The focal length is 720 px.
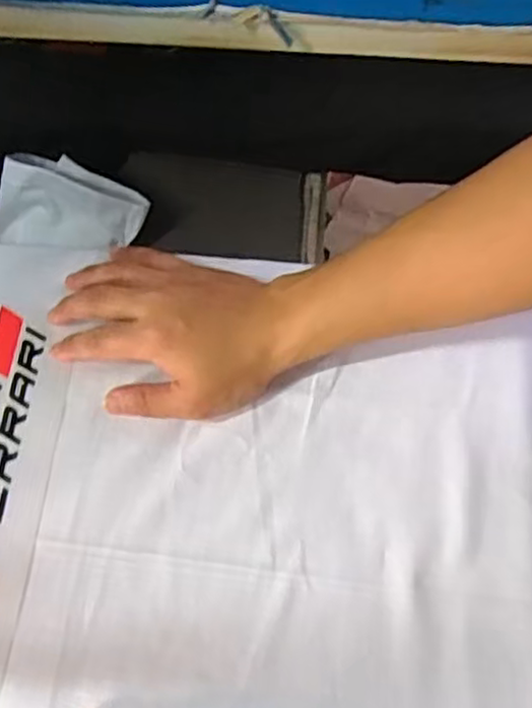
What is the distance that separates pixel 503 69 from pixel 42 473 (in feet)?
1.382

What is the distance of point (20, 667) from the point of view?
0.413 metres

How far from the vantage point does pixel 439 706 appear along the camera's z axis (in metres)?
0.414

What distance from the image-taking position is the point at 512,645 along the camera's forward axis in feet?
1.397

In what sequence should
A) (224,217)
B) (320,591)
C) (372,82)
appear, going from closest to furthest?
(320,591)
(372,82)
(224,217)

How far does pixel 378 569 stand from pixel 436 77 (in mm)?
343

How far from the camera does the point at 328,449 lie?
466 mm

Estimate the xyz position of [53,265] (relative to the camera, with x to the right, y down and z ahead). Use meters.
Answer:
(-0.157, -0.066, 0.511)

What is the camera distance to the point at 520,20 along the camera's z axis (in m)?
0.467

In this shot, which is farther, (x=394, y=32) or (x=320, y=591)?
(x=394, y=32)

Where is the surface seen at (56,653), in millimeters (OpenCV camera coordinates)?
(-119, 167, 415)

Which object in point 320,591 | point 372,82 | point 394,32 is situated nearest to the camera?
point 320,591

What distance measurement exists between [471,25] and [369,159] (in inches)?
6.64

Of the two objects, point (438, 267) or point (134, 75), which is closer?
point (438, 267)

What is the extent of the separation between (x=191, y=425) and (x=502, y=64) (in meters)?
0.333

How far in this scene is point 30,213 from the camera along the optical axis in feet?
2.003

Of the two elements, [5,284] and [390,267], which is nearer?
[390,267]

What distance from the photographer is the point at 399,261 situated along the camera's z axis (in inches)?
16.10

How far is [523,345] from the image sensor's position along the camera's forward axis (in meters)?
0.502

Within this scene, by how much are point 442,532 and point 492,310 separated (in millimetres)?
134

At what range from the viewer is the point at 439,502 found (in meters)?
0.456

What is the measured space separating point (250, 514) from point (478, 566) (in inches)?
5.26

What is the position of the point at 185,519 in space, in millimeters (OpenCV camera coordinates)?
(-50, 99, 447)
